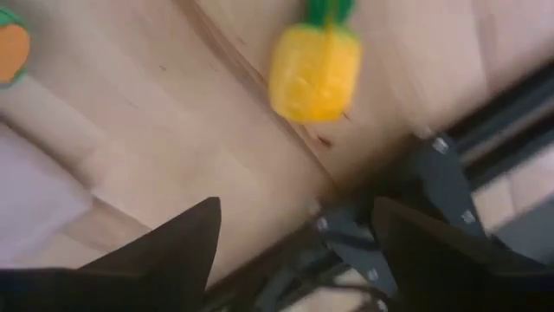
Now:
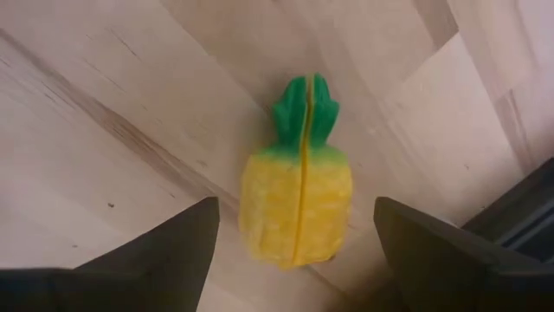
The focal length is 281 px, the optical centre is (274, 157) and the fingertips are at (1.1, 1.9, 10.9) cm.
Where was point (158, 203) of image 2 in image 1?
[202, 74]
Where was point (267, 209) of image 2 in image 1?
[298, 64]
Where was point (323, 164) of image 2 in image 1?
[341, 34]
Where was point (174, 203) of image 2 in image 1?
[215, 76]
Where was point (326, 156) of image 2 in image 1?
[344, 30]
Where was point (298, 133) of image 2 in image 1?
[323, 13]
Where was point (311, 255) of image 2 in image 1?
[325, 108]
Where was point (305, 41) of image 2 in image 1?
out of view
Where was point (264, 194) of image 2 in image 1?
[297, 53]
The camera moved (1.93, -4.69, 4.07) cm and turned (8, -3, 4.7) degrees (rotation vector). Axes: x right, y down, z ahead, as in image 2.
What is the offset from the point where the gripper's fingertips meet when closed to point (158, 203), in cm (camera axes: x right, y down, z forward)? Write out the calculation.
Match in image 1: (202, 74)
Lens distortion: small
Without the rotation = (202, 74) rotated by (-8, 3, -4.7) degrees = (215, 121)
Shift in y = 121 - 203 = -82 px
Pixels from centre = 121 - 157 = -36 px
Depth = (focal length * move down - pixels from centre * move ahead) / shift = (281 * (-4.69) - (-36) * 4.07) / (-82) = (-1317.89 - (-146.52)) / (-82) = -1171.37 / (-82) = 14.3 cm
Right of the camera = (x - centre x) * depth / focal length = (158 - 274) * 14.3 / 281 = -5.9 cm
Down from the camera = (y - centre y) * depth / focal length = (203 - 157) * 14.3 / 281 = 2.3 cm
Offset = (right, down, depth) - fingertips = (-5.9, 2.3, 14.3) - (1.1, 1.9, 10.9) = (-7.0, 0.4, 3.4) cm
Between the fingers? no
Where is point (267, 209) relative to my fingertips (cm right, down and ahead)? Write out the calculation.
Match in image 1: (298, 64)
Lens distortion: small
Without the rotation = (298, 64) rotated by (-8, 3, -4.7) degrees = (306, 103)
Shift in y = 103 - 209 = -106 px
Pixels from centre = 103 - 157 = -54 px
Depth = (focal length * move down - pixels from centre * move ahead) / shift = (281 * (-4.69) - (-54) * 4.07) / (-106) = (-1317.89 - (-219.78)) / (-106) = -1098.11 / (-106) = 10.4 cm
Right of the camera = (x - centre x) * depth / focal length = (267 - 274) * 10.4 / 281 = -0.3 cm
Down from the camera = (y - centre y) * depth / focal length = (209 - 157) * 10.4 / 281 = 1.9 cm
Offset = (right, down, depth) - fingertips = (-0.3, 1.9, 10.4) - (1.1, 1.9, 10.9) = (-1.4, 0.0, -0.5) cm
Between the fingers? yes
